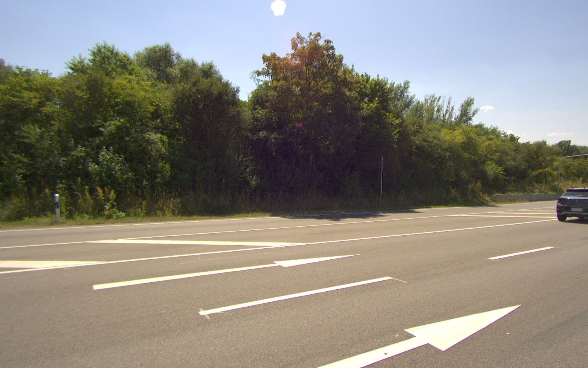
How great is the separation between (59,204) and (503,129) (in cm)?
6634

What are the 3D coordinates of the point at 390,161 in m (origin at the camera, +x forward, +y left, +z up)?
(26.09, -7.70, 1.77)

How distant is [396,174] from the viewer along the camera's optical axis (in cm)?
2787

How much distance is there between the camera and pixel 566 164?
2529 inches

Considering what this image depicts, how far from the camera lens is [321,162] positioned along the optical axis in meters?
22.4

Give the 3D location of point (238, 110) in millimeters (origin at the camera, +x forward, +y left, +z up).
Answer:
(19351, 3199, 4118)

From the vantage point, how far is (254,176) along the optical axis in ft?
62.6

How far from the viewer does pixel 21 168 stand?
46.5 feet

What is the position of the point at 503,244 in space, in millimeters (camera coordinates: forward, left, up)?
(8223, -5338, -1472)

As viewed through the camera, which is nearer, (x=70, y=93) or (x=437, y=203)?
(x=70, y=93)

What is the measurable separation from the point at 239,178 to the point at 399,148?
14.8m

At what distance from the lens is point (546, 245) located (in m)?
8.15

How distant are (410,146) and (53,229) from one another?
24.9 meters

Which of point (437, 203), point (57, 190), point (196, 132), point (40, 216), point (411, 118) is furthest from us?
point (411, 118)

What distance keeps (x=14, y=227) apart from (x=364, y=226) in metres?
11.3

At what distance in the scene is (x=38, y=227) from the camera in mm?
10601

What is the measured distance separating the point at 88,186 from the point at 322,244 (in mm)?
12447

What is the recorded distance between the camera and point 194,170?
17.6 m

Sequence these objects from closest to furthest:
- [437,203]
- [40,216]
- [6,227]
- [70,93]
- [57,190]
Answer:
[6,227] → [40,216] → [57,190] → [70,93] → [437,203]

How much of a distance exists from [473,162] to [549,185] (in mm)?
20487

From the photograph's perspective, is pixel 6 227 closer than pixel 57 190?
Yes

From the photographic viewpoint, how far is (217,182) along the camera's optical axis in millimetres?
18886

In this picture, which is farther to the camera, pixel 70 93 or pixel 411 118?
pixel 411 118
